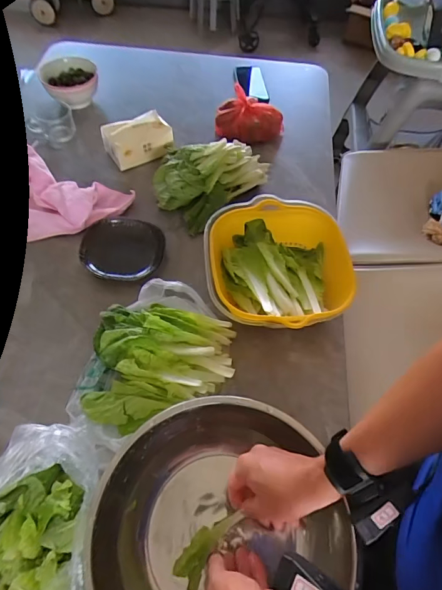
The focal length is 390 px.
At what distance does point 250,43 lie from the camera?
2.394 m

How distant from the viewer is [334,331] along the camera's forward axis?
0.660m

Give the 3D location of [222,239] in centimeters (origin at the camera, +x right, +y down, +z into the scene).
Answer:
(0.3, -10.0, 71.0)

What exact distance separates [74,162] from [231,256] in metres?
0.458

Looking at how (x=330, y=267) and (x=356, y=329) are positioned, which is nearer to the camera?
(x=330, y=267)

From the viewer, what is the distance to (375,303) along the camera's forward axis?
107.1 centimetres

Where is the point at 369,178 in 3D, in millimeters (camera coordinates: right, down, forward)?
(520, -410, 1379)

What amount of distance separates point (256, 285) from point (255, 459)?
0.272 metres

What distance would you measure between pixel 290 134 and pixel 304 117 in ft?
0.310

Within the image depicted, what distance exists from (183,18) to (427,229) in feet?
6.959

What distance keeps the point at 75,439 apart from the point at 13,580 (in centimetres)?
17.5

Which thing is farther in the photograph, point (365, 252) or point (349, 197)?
point (349, 197)

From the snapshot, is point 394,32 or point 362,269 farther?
point 394,32

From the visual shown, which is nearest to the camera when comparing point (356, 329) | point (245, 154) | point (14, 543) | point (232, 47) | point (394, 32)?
point (14, 543)

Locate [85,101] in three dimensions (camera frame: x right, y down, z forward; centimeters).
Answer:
(-32.6, -46.4, 94.4)

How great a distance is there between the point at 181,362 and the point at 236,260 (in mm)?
201

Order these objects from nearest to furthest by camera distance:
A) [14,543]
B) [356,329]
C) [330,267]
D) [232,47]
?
[14,543]
[330,267]
[356,329]
[232,47]

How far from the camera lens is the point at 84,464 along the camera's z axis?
46.3cm

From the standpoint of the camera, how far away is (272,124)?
892 millimetres

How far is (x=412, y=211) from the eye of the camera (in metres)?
1.423

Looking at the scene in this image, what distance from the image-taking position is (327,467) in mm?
402

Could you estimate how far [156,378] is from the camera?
56.7cm

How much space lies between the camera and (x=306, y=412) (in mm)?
597
